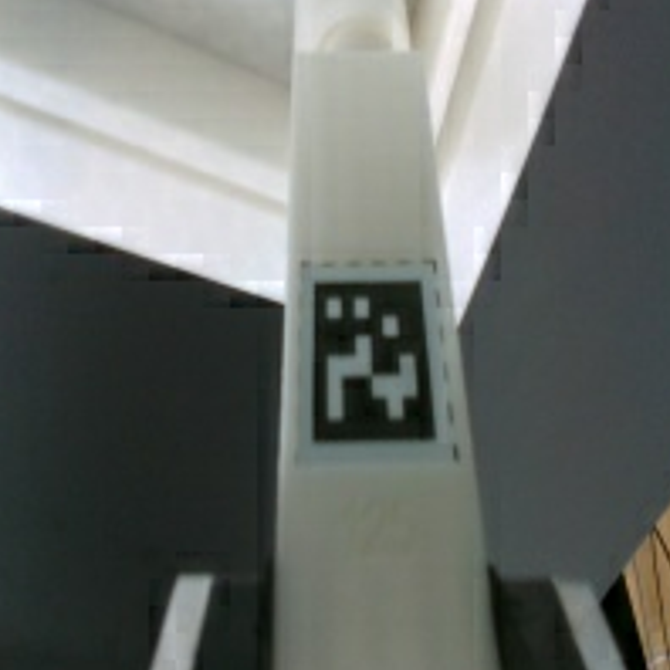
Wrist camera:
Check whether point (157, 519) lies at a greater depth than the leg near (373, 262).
yes

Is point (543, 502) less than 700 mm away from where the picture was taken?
yes

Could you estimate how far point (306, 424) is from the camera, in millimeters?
77

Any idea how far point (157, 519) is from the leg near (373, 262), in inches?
8.8

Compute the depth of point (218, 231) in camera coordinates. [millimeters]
165

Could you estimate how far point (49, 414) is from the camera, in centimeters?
24.2

